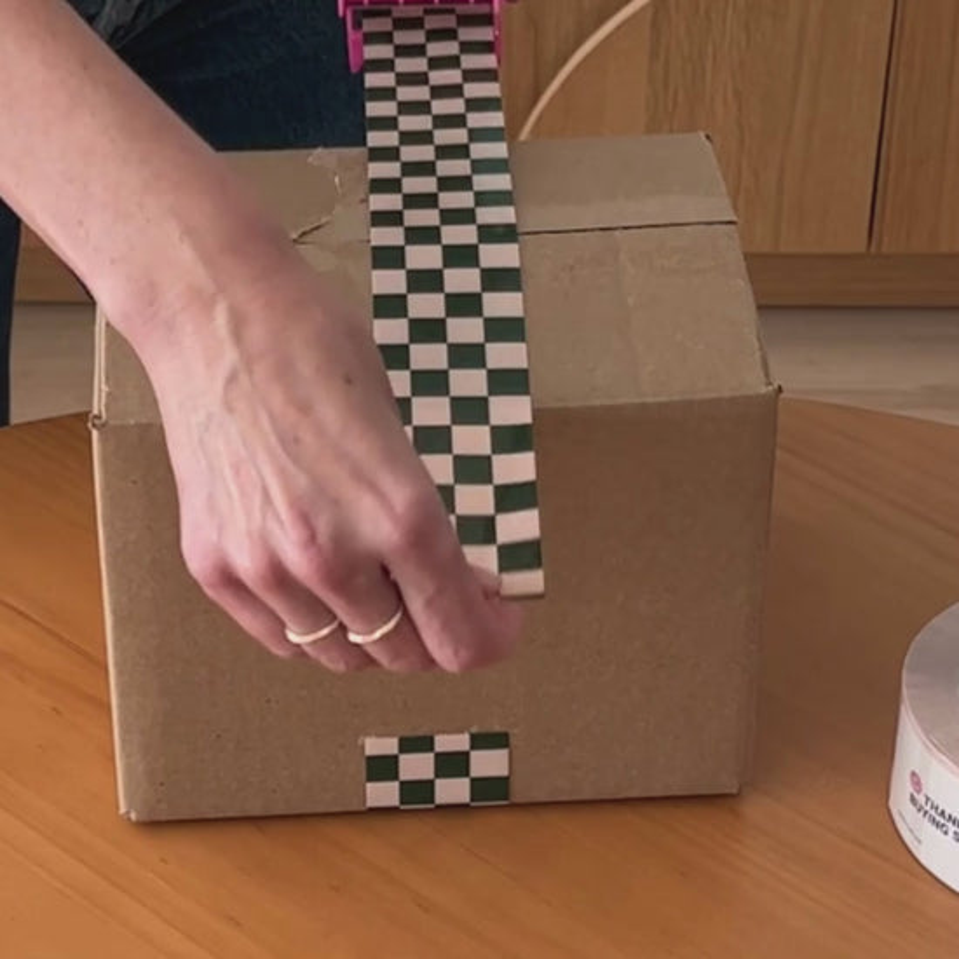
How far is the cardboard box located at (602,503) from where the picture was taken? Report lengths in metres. 1.18
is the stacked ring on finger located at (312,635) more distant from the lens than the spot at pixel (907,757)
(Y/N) N
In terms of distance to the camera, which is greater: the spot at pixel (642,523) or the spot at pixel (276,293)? spot at pixel (642,523)
